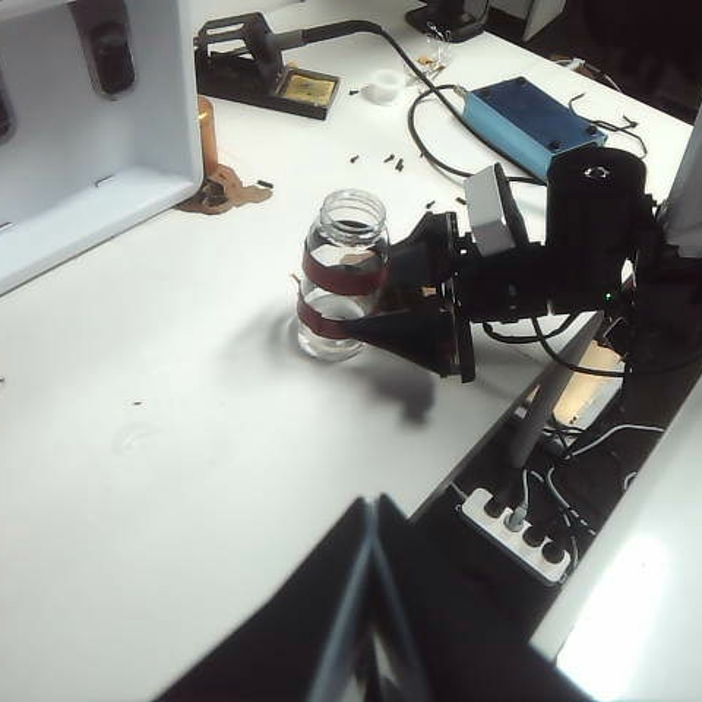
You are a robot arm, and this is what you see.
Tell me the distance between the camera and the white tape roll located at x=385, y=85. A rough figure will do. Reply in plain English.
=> Looks like 81 cm.
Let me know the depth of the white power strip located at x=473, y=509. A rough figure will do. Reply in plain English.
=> It's about 97 cm away.
